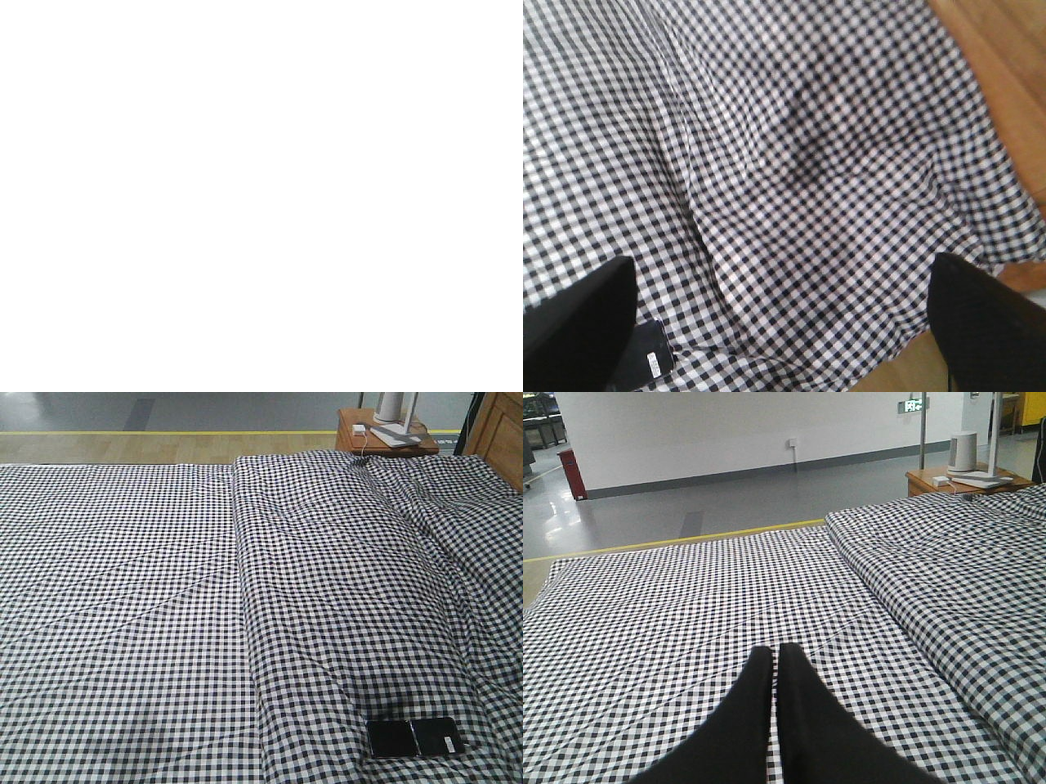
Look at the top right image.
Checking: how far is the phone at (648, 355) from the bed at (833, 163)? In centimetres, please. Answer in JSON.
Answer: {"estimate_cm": 40.6}
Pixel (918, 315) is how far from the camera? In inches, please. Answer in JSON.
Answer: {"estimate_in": 25.5}
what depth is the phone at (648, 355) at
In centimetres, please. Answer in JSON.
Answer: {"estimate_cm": 54.8}
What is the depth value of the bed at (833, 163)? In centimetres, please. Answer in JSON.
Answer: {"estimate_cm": 69.9}
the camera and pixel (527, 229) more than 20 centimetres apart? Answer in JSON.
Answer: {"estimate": true}
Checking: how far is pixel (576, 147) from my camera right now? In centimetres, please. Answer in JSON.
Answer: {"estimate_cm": 62.2}
